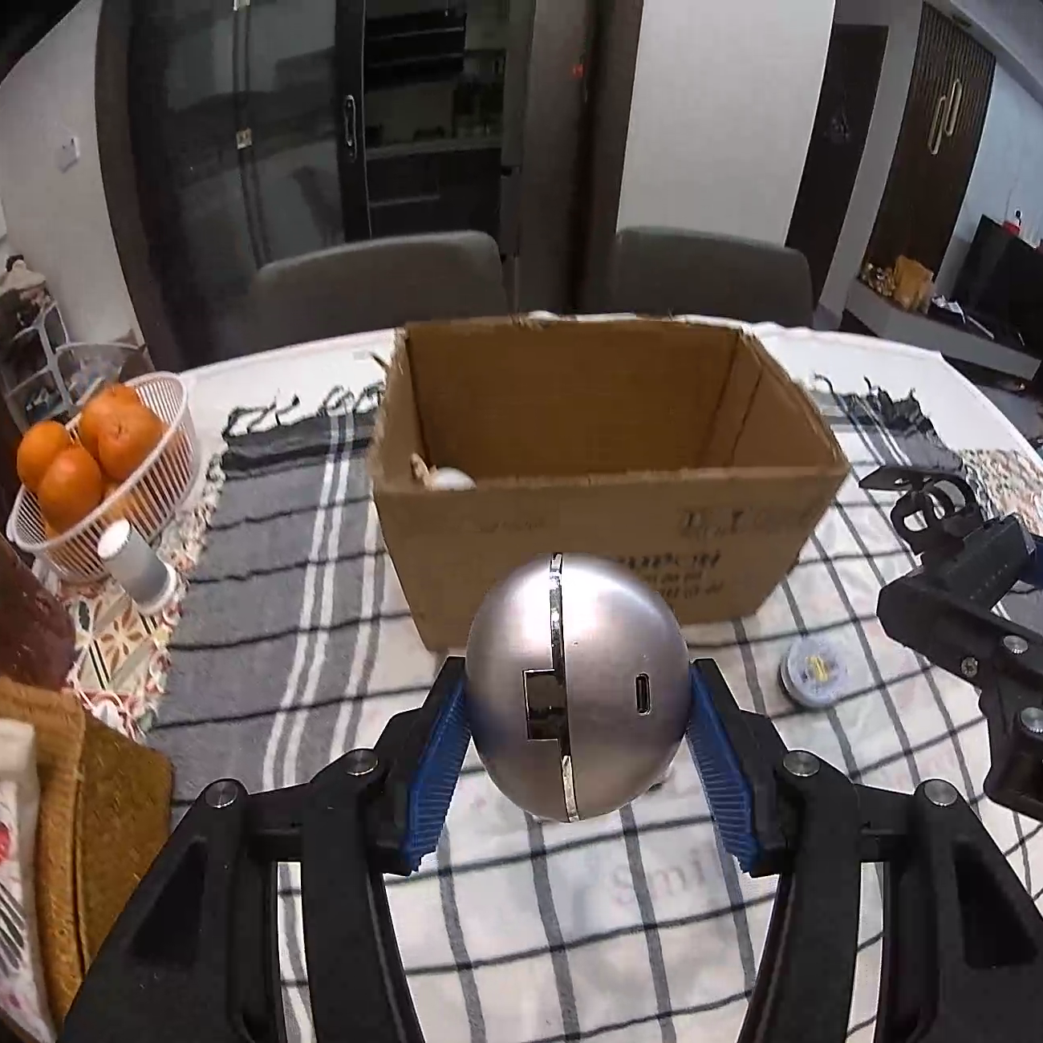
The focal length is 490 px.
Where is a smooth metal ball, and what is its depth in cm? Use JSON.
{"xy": [578, 682], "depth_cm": 9.5}
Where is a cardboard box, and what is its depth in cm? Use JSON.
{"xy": [658, 447], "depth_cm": 38.9}
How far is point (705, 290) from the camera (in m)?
0.681
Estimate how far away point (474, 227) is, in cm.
272.9
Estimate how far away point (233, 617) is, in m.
0.303
